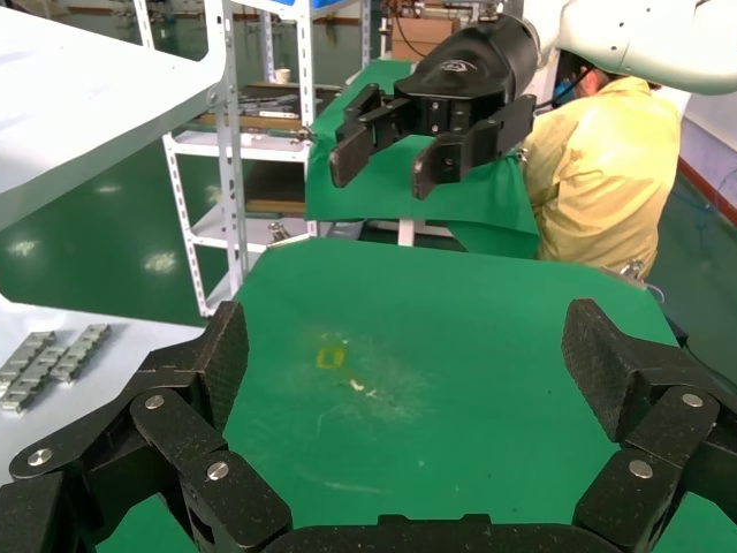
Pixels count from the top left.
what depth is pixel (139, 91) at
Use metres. Around 0.513 m.
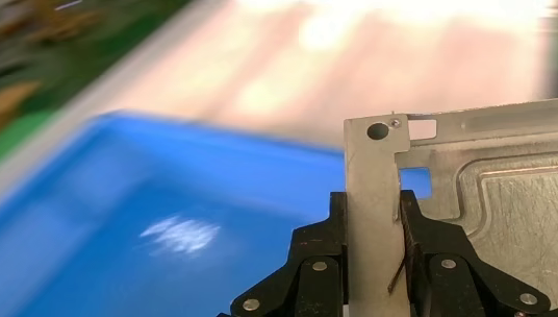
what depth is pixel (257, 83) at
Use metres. Around 0.534 m.
